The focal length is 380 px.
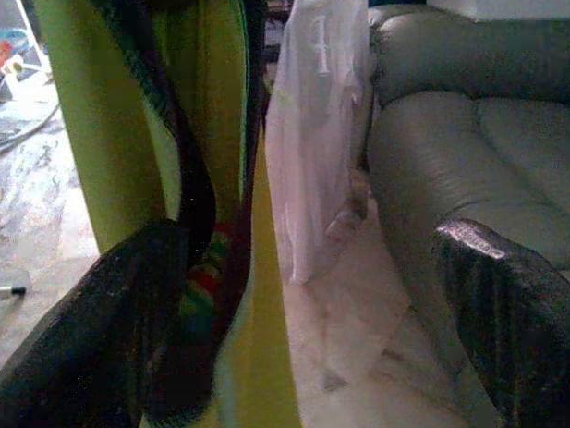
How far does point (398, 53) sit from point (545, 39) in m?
0.35

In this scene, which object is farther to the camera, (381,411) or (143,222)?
(381,411)

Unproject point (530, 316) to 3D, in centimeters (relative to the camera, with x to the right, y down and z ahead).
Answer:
(4.4, 1.8, 6.6)

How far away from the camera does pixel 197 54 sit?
0.11 m

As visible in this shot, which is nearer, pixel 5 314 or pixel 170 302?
pixel 170 302

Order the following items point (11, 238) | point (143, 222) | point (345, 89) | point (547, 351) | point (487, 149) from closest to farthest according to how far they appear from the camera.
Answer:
point (547, 351)
point (143, 222)
point (487, 149)
point (345, 89)
point (11, 238)

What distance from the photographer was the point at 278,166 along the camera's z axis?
2.699 ft

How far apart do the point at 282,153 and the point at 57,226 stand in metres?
0.90

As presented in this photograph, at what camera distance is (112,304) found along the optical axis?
0.06 metres

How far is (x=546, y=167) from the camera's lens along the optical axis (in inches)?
29.06

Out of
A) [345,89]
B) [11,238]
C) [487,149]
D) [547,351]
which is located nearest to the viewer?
[547,351]

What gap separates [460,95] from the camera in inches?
34.31

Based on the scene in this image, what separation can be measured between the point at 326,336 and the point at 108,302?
2.946ft

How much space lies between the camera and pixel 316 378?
2.767ft

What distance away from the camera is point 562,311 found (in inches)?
2.49

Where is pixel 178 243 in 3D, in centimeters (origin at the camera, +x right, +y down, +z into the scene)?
(-2.5, 0.7, 8.8)

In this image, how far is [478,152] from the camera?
749 mm

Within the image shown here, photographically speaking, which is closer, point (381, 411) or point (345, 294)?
point (381, 411)

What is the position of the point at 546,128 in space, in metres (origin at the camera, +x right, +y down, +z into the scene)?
(0.572, -0.186, 0.809)

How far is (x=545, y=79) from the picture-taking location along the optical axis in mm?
881

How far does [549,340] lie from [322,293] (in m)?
0.95

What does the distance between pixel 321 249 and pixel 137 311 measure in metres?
0.98

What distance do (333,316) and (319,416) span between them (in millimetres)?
232
